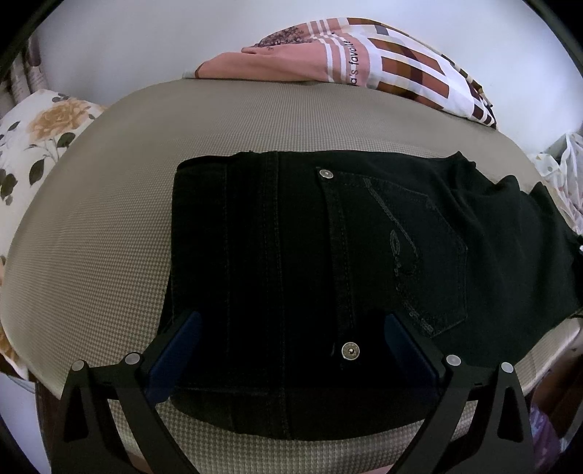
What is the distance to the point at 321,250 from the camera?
0.413ft

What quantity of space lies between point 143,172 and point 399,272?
0.262 metres

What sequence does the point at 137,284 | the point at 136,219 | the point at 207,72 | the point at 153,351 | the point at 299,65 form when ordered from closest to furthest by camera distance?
the point at 153,351, the point at 137,284, the point at 136,219, the point at 299,65, the point at 207,72

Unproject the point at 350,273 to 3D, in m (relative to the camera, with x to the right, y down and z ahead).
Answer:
(0.033, 0.016, 0.122)

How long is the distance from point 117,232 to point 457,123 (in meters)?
0.589

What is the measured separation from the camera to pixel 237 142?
0.224m

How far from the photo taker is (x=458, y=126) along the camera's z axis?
12.35 inches

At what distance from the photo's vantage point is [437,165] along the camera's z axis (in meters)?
0.204

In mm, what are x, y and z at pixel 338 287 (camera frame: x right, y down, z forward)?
(25, 22, 118)

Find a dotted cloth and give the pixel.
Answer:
(568,182)

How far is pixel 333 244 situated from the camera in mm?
128

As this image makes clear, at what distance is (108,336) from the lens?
0.380ft

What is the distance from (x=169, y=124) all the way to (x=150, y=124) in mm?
46

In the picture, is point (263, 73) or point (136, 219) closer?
point (136, 219)

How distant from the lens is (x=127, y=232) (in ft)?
0.529

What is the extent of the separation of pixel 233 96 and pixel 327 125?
0.170 meters

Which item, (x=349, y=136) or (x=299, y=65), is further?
(x=299, y=65)

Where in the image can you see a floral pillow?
[39, 138]

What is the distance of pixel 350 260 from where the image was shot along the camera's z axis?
0.126 m
